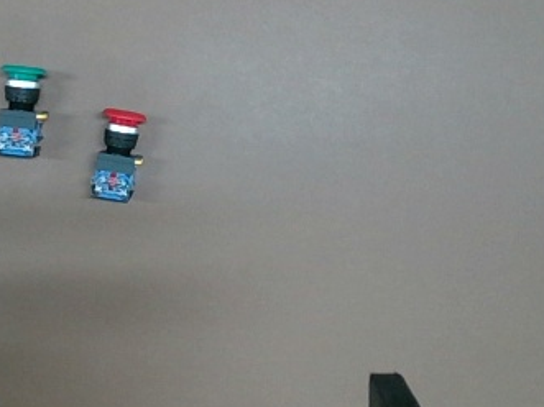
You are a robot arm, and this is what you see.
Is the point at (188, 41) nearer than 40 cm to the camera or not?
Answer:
No.
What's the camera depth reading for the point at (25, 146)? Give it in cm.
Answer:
52.8
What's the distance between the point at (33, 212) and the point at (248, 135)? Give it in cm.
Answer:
20.6
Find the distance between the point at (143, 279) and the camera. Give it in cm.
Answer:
58.0
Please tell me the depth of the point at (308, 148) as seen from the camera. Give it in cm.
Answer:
58.7
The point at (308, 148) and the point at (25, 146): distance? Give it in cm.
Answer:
25.0
